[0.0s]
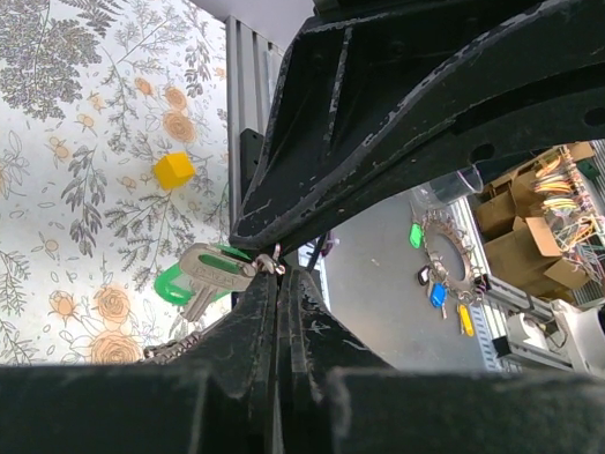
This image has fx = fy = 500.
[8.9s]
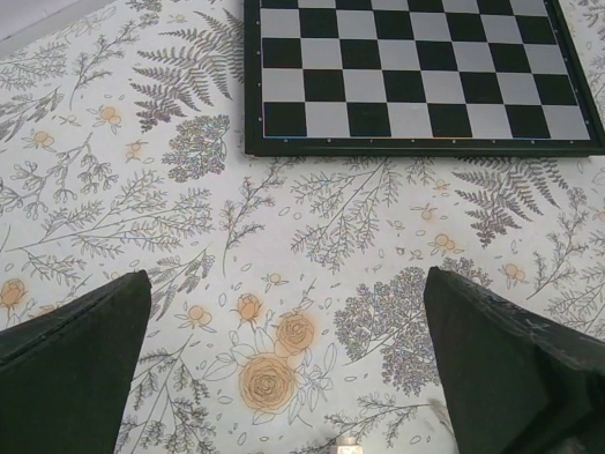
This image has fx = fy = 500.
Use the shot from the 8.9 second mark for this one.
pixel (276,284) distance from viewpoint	15in
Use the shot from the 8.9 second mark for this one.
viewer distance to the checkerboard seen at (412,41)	18in
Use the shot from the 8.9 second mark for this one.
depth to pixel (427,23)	19in
